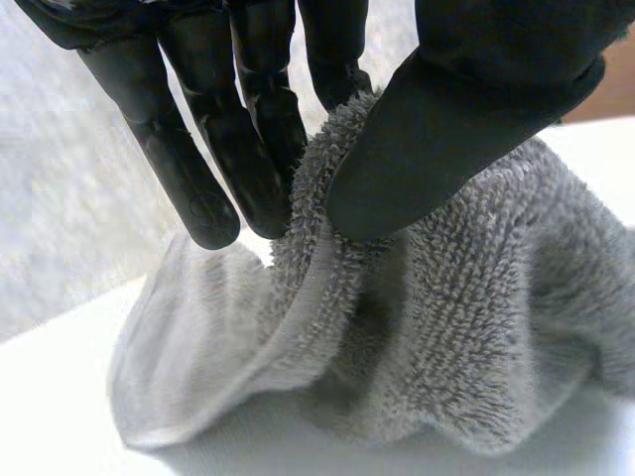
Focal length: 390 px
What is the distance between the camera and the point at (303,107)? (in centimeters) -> 78.0 cm.
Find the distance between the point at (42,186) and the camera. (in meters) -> 0.575 m.
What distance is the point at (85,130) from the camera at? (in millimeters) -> 595 mm.
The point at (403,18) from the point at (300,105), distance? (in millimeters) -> 349 mm.
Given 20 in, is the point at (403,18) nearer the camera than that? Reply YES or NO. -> NO.
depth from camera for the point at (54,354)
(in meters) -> 0.472 m.
